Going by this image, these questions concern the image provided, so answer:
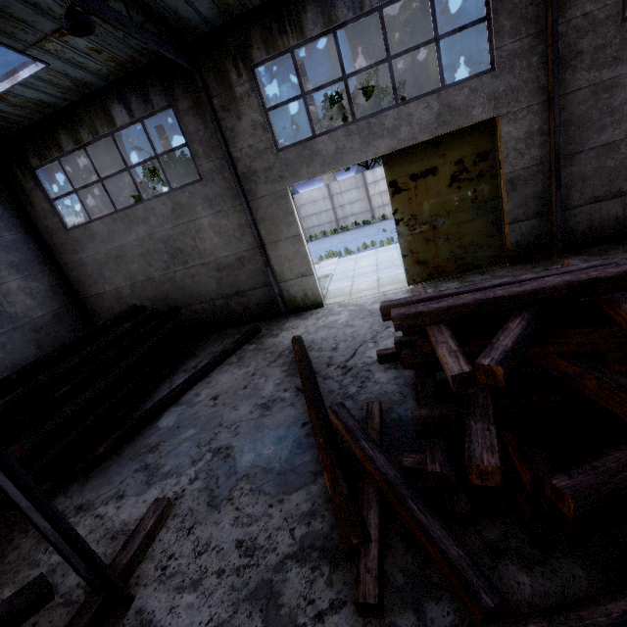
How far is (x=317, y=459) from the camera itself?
15.3ft

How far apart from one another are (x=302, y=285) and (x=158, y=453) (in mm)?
6141

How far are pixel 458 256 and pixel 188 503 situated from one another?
8.91 meters

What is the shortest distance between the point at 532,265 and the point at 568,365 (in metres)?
6.46

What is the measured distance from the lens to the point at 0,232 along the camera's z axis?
10.1 m

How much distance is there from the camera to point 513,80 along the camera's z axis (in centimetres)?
729

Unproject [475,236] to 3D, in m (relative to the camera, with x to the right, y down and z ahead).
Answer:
(4.65, -2.20, 8.98)

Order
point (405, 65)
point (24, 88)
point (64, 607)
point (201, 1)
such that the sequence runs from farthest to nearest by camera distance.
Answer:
point (405, 65)
point (24, 88)
point (201, 1)
point (64, 607)

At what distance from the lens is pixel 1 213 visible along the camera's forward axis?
10.2 m

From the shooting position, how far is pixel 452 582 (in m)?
2.76

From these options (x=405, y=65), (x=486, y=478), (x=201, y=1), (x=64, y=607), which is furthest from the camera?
(x=405, y=65)

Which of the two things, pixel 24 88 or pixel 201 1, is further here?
pixel 24 88

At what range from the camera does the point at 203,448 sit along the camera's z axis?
572 cm

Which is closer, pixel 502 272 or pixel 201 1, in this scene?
pixel 201 1

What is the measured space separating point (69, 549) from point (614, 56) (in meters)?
12.6

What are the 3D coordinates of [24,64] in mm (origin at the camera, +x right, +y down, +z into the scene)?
(-6846, -5896, 7414)

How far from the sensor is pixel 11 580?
437 cm

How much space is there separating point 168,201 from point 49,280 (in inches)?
220

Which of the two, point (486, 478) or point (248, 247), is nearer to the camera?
point (486, 478)

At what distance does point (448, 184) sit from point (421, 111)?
6.43 ft

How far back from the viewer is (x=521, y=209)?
8.33 m

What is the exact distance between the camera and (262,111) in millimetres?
8383

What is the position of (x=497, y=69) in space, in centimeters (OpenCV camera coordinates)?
(425, -565, 725)
